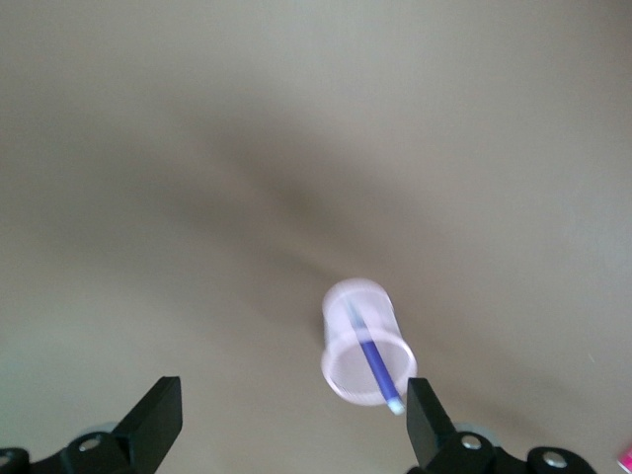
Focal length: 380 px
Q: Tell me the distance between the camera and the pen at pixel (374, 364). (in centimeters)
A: It's 40.3 centimetres away.
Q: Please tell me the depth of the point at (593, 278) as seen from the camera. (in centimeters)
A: 45.6 centimetres or so.
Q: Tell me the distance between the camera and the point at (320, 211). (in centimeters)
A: That's 41.4 centimetres.
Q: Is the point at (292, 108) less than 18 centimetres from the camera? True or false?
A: false
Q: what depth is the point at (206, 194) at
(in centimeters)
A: It's roughly 40.2 centimetres from the lens.
